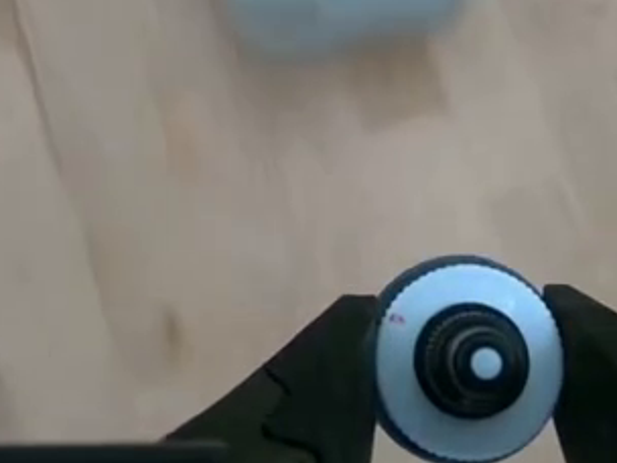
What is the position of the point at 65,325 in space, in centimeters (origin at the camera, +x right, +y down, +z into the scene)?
(-10.3, 4.0, 30.1)

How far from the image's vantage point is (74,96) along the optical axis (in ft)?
1.066

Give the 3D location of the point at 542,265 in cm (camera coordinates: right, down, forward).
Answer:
(11.6, 1.7, 31.3)

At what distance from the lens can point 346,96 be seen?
32.7cm

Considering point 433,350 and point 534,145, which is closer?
point 433,350

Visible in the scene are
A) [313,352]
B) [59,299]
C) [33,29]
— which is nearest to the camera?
[313,352]

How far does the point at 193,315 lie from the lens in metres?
0.304

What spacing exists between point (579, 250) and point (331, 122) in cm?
13.9

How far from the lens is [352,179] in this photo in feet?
1.049

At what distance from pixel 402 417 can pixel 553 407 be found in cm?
2.0

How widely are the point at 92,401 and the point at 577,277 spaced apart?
9.00 inches

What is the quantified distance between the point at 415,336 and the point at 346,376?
0.017 metres

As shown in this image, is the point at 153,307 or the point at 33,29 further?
the point at 33,29

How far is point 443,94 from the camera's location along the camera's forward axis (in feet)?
1.075

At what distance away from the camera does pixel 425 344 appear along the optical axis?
88 mm

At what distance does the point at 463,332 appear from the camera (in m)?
0.087

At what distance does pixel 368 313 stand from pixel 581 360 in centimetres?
3.0

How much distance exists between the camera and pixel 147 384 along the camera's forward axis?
0.297 m

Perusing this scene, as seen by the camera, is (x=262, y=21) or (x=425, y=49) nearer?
(x=262, y=21)

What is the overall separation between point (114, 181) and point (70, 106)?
0.143 feet

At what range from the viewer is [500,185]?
32.0 cm

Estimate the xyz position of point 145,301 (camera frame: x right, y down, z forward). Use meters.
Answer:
(-0.070, 0.030, 0.304)

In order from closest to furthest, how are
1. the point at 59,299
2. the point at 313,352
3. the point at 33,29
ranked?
the point at 313,352, the point at 59,299, the point at 33,29
